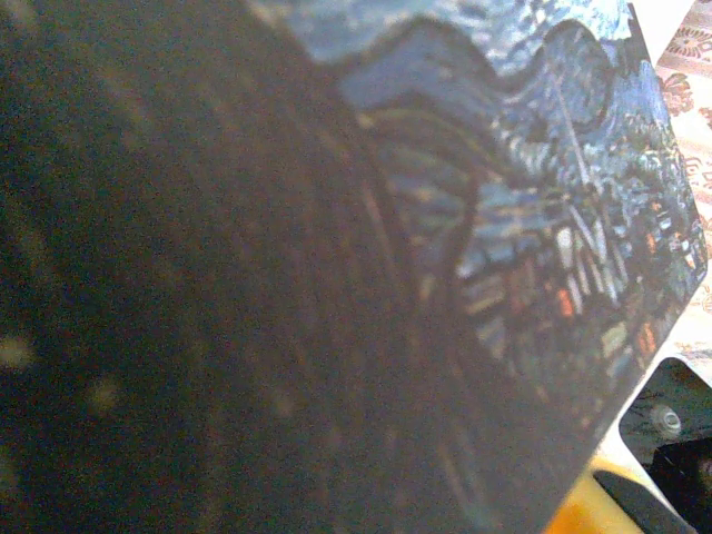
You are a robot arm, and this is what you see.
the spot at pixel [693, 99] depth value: 0.564m
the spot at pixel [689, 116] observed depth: 0.567m
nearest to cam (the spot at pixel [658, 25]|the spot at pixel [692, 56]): the spot at pixel [658, 25]
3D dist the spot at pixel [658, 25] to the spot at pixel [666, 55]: 0.131m
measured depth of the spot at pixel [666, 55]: 0.576m
